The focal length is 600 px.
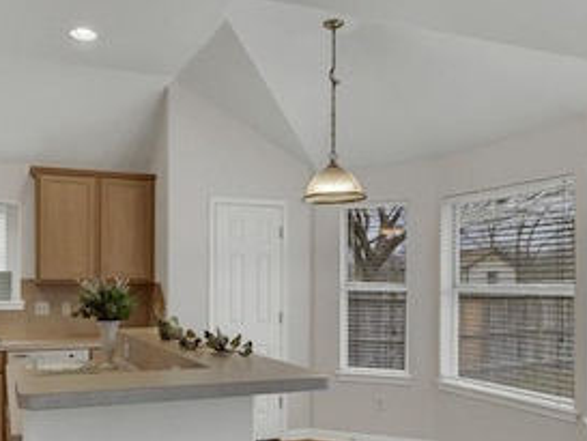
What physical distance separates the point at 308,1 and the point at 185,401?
238 cm

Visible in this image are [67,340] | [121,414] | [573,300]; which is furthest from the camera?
[67,340]

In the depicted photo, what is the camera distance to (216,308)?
4.96 m

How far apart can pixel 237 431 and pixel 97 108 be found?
11.9ft

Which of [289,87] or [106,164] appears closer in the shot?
[289,87]

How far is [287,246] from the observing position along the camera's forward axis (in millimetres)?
5318

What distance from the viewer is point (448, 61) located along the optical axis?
158 inches

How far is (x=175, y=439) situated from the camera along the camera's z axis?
186 centimetres

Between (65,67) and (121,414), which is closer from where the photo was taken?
(121,414)

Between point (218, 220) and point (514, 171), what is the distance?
228 centimetres

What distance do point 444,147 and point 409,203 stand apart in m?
0.55

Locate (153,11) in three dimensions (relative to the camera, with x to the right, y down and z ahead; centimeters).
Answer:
(-82, -119, 355)

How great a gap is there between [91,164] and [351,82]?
2460 mm

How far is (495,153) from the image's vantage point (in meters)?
4.63

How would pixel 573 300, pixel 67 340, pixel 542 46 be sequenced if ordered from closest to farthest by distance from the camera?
1. pixel 542 46
2. pixel 573 300
3. pixel 67 340

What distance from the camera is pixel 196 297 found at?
4.87 metres

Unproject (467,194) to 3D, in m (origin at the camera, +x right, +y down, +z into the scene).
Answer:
(1.31, -0.17, 4.85)

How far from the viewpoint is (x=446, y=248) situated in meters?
4.98

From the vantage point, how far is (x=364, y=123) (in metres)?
4.86

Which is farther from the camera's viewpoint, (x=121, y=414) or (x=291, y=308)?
(x=291, y=308)

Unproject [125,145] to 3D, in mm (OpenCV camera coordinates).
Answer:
(-1508, -651, 5318)

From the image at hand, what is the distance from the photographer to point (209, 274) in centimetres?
495

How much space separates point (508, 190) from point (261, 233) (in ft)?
6.43
